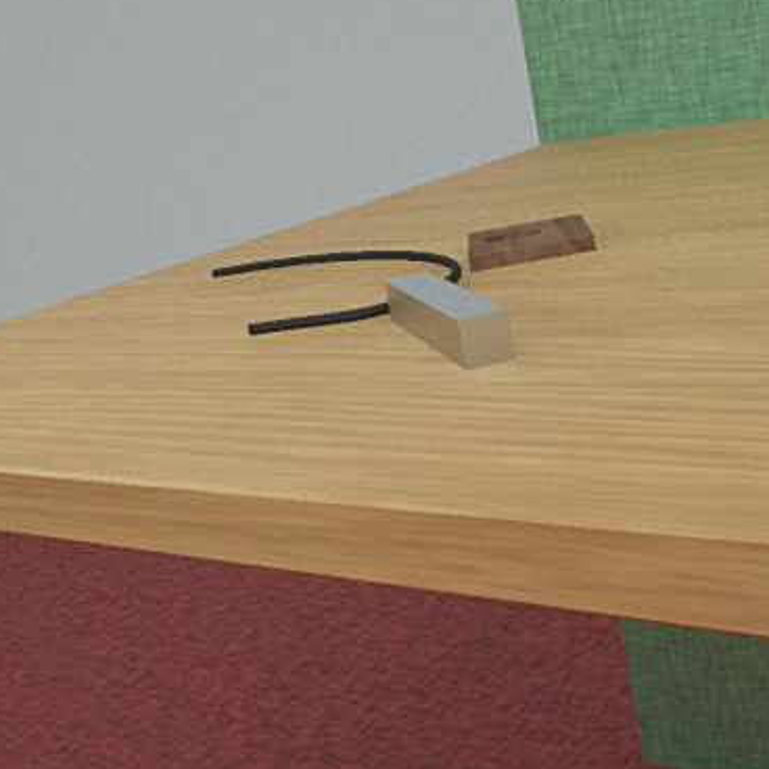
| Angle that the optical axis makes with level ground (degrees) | 14 degrees |
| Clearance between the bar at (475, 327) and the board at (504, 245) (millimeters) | 97 mm |
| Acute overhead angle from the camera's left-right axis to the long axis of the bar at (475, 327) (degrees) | 76 degrees |
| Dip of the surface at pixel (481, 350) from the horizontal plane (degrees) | 90 degrees |
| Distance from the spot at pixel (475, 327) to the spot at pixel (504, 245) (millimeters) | 244 mm |
